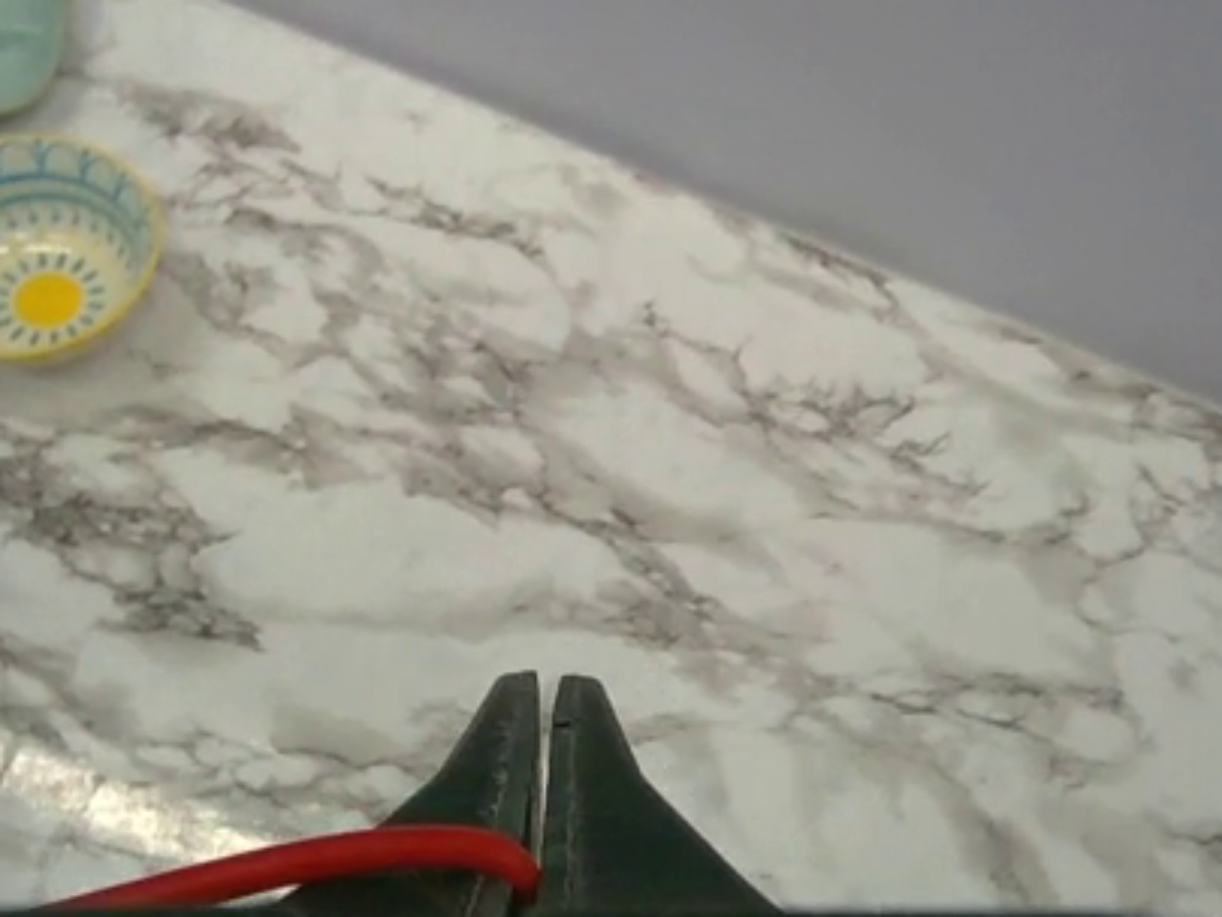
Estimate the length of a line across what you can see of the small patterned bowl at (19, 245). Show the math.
Physical size ≈ 10.4 cm
Edge pixels: (16, 137), (16, 360)
Size in pixels = 360 - 137 = 223 px
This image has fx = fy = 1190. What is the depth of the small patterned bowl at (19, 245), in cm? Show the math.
Depth = focal length * physical size / size in pixels = 1190 * 10.4 / 223 = 55.5 cm
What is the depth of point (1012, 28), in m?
0.507
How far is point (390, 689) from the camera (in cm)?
52.8
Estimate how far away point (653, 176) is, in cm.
65.9
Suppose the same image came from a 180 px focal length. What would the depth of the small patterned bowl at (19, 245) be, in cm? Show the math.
Depth = focal length * physical size / size in pixels = 180 * 10.4 / 223 = 8.4 cm
